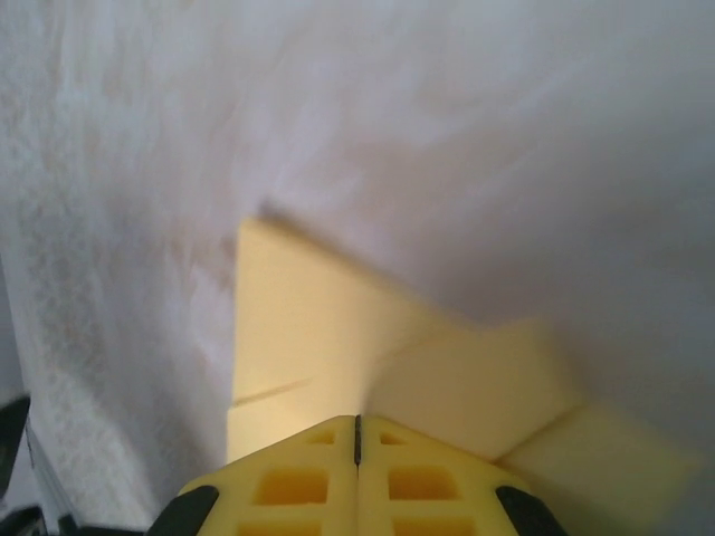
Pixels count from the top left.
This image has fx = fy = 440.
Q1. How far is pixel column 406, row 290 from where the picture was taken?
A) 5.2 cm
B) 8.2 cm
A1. B)

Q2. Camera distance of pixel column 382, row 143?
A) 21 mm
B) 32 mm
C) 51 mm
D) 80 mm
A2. D)

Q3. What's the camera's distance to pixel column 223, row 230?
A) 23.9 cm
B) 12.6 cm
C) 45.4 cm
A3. B)

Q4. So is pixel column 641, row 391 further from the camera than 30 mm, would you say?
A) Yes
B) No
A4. A)

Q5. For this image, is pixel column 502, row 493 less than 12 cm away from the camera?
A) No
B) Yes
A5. B)

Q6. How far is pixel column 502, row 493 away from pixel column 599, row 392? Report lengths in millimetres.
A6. 20 mm

